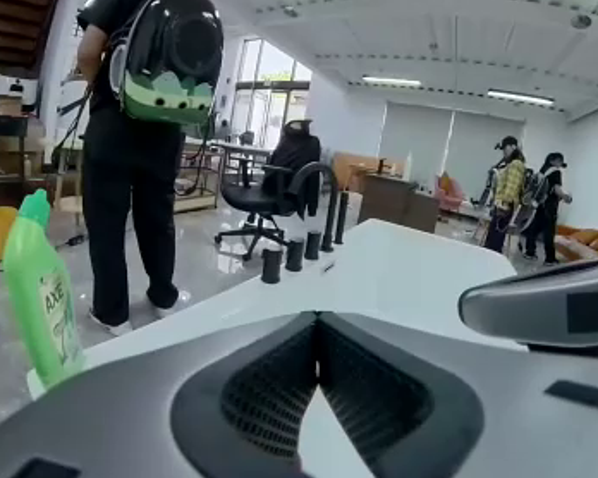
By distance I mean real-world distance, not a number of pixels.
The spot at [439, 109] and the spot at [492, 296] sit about 5.15 meters from each other.
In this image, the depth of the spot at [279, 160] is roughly 2.07 meters.
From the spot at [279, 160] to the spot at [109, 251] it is 1.48 meters.
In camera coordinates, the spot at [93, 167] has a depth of 0.78 meters.
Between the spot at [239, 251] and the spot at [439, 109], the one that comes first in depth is the spot at [239, 251].
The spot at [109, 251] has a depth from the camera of 0.92 meters.
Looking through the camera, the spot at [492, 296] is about 0.11 meters away.
